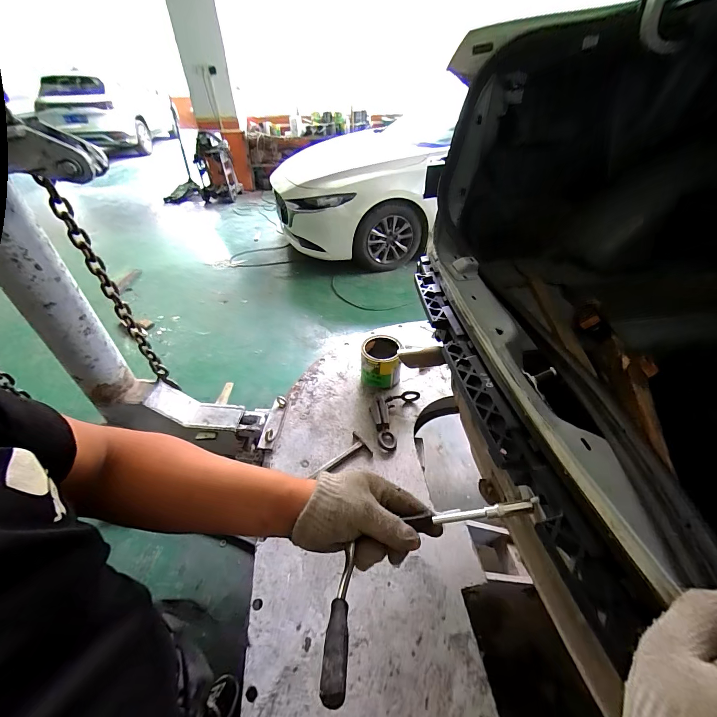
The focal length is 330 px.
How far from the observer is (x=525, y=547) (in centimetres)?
55.5

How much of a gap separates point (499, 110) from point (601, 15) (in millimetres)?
213

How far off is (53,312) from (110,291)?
0.448 feet

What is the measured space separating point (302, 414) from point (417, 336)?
2.332 ft

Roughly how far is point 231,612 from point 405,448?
0.86 metres

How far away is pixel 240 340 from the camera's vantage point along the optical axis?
2366 millimetres

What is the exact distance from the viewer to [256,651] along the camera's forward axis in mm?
728

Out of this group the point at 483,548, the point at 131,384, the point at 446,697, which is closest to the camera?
the point at 446,697

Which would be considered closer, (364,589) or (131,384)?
(364,589)

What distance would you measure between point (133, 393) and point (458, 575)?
1104 mm

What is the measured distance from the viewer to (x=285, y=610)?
78.4 centimetres

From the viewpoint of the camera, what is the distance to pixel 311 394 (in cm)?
129.0

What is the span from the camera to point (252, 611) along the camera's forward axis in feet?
2.57

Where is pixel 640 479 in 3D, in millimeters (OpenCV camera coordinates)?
(270, 115, 316)

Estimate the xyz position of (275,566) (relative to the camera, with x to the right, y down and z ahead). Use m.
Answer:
(-0.208, 0.520, 0.843)

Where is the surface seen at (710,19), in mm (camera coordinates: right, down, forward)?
(654, -630, 591)

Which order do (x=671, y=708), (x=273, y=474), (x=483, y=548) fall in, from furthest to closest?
(x=483, y=548) → (x=273, y=474) → (x=671, y=708)

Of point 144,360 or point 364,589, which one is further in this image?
point 144,360

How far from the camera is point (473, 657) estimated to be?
2.354ft

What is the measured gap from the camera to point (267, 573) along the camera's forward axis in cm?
83.6

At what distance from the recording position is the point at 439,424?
1864 mm

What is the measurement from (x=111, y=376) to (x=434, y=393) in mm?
1102

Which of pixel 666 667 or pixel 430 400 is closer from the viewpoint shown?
pixel 666 667
